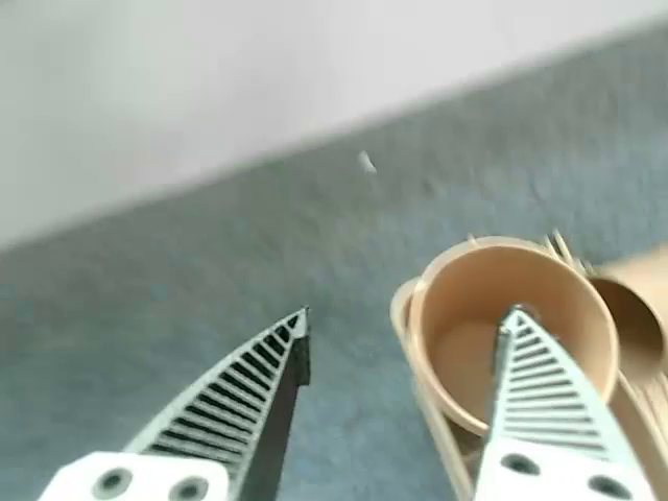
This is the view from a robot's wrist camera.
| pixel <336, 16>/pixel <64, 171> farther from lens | pixel <64, 171> |
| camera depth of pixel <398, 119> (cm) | 45.9 |
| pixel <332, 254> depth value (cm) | 40.7 |
